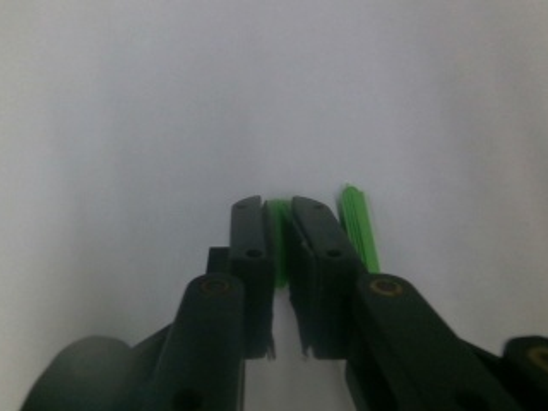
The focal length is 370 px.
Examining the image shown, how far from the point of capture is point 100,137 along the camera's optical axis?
11.9cm

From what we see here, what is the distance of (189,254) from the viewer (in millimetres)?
113

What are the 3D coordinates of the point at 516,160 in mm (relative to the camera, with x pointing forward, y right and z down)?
(112, 69, -13)

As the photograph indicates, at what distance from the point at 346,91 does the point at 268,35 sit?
1.25 inches

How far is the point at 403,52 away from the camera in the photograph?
4.63 inches

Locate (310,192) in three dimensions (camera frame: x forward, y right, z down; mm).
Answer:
(104, 10, -4)

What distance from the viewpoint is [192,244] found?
0.371 feet

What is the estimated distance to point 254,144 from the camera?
0.12 m

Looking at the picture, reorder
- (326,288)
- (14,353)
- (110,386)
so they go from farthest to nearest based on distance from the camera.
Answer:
(14,353) > (326,288) > (110,386)

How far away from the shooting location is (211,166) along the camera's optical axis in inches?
4.56

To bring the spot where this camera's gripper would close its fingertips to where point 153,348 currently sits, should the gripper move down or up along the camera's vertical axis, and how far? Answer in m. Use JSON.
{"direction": "down", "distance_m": 0.018}

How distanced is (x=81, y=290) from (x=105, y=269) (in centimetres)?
1.0

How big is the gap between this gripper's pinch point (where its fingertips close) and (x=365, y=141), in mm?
38

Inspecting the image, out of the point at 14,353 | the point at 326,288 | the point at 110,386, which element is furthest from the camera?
the point at 14,353

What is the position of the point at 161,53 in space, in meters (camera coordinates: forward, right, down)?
(0.121, -0.038, -0.051)

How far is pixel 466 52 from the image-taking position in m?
0.12

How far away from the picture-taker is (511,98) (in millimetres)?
114

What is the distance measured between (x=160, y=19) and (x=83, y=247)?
80 millimetres

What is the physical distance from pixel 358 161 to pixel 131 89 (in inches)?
3.05

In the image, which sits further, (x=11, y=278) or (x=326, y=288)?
(x=11, y=278)

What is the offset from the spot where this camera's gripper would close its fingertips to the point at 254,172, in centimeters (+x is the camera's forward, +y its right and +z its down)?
(0.2, -0.6, -1.7)

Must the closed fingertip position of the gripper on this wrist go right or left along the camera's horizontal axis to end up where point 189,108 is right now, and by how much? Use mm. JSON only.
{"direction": "left", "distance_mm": 27}

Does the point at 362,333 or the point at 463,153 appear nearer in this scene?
the point at 362,333

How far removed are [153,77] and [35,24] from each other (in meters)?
0.05

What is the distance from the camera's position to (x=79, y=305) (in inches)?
4.43

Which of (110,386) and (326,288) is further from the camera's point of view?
(326,288)
